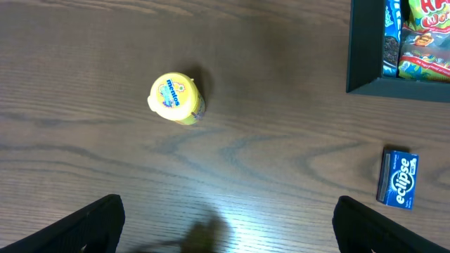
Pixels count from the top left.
- Suppose the planner flips the frame vertically. Which side, left or right, holds the Oreo packet @ (392, 16)?
- Right.
- If you stood in front of the camera looking at it, would the Oreo packet @ (392, 16) be on your left?
- Yes.
